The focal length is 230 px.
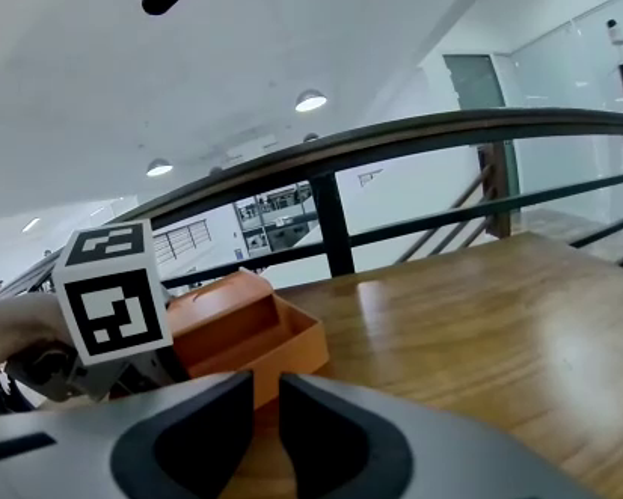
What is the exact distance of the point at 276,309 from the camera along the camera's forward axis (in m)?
0.299

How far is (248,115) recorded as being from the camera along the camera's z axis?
4079 millimetres

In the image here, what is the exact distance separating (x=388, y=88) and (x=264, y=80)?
6.374 feet

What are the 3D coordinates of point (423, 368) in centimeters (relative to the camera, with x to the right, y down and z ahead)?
(11.0, 11.1, 19.5)

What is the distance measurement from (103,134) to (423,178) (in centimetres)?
432.9

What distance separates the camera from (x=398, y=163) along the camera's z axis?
171.5cm

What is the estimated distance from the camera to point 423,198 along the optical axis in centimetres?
178.0

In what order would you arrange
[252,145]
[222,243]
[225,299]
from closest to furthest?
[225,299] < [252,145] < [222,243]

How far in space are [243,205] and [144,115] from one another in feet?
12.769

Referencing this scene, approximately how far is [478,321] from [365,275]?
21.7 cm

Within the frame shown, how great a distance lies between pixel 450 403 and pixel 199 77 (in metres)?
3.930

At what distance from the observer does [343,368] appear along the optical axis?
0.733ft

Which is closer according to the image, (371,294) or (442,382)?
(442,382)

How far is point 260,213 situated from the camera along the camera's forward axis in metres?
6.464

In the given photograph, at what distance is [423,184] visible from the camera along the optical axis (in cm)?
175.2

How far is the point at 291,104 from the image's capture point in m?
4.238

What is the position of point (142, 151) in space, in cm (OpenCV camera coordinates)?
(-310.8, -192.9, 342.5)

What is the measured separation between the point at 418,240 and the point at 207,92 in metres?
3.607

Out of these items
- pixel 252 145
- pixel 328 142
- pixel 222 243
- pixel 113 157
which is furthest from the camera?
pixel 222 243

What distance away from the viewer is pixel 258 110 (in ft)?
13.348

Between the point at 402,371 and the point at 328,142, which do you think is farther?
the point at 328,142

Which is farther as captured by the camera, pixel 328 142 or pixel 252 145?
pixel 252 145

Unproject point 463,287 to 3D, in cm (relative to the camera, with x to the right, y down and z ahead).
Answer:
(21.9, 5.0, 30.0)
